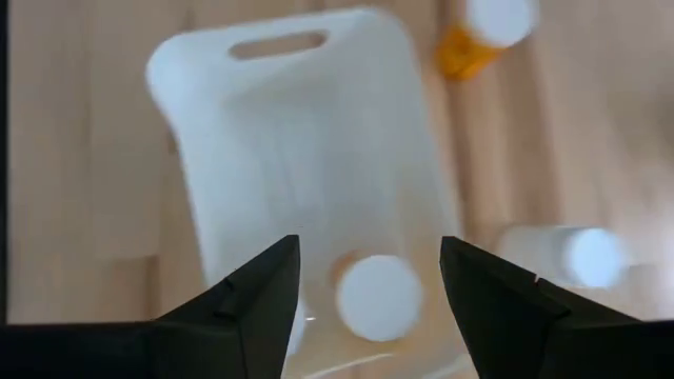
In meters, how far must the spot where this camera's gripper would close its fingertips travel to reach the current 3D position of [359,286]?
0.069

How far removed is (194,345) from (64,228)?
0.814 feet

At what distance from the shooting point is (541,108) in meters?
0.283

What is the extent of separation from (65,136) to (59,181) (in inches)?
1.26

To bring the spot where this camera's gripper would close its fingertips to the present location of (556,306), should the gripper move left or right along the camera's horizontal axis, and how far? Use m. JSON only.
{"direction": "right", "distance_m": 0.029}

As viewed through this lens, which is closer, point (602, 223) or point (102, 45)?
point (102, 45)

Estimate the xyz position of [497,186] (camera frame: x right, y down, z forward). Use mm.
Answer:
(123, -3, 269)

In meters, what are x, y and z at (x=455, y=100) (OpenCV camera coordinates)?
(0.092, -0.073, 0.275)

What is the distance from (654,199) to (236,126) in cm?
34.5

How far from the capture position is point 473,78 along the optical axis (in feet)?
0.917

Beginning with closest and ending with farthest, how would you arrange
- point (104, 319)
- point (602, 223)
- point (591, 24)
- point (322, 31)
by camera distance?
point (322, 31), point (104, 319), point (602, 223), point (591, 24)

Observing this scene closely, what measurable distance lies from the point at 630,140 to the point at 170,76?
1.166 ft

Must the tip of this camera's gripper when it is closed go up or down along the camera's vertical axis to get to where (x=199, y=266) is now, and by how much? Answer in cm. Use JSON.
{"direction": "down", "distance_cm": 3.4}

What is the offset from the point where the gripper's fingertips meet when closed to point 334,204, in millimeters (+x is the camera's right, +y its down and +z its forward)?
(-16, -8, 141)

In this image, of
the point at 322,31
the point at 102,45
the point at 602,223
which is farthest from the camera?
the point at 602,223

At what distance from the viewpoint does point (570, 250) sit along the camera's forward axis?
194 millimetres

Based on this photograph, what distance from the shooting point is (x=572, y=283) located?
0.648 feet

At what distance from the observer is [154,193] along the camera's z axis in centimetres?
23.7

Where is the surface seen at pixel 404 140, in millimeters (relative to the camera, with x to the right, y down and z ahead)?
(49, -39, 265)

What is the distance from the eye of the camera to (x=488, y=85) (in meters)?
0.280

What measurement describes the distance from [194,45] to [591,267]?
24.9 centimetres

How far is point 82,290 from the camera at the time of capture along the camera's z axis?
22.3 cm

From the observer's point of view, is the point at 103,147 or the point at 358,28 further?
the point at 103,147

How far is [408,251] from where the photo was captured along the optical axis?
253mm

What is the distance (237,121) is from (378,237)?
0.133 meters

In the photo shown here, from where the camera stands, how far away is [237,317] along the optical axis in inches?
2.32
